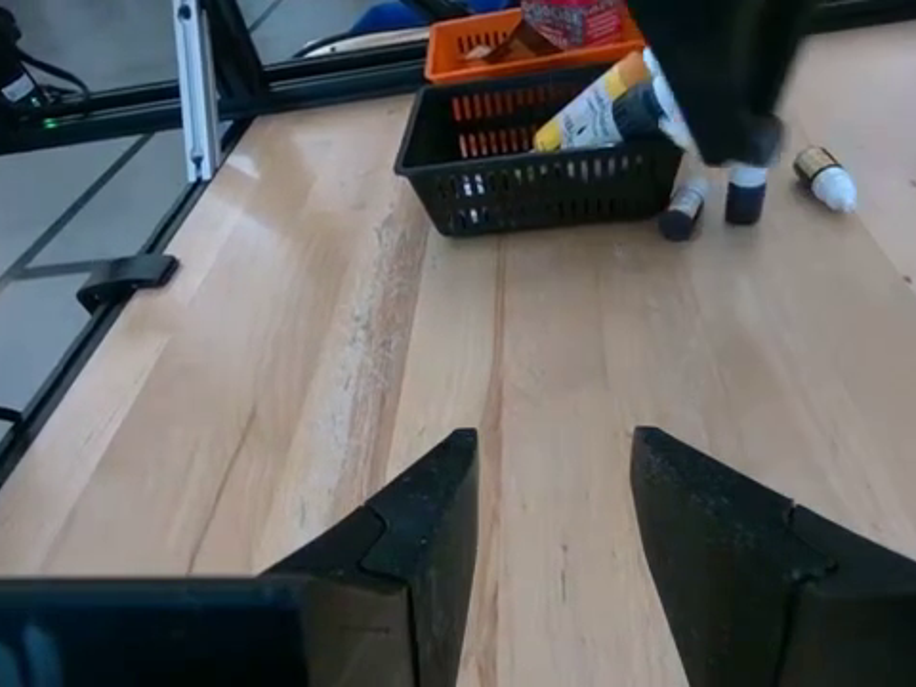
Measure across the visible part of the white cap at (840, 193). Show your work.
True size ~ 2.5 cm
Edge pixels: (820, 174), (854, 207)
Size in pixels = sqrt((854 - 820)**2 + (207 - 174)**2) = 47 px
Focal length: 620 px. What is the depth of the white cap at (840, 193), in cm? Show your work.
Distance from the camera = focal length * true size / size in pixels = 620 * 2.5 / 47 = 33.0 cm
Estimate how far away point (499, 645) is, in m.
0.201
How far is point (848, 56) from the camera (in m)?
0.468
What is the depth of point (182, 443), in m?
0.288
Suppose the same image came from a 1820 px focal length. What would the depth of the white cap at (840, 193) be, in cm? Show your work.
Distance from the camera = focal length * true size / size in pixels = 1820 * 2.5 / 47 = 96.8 cm
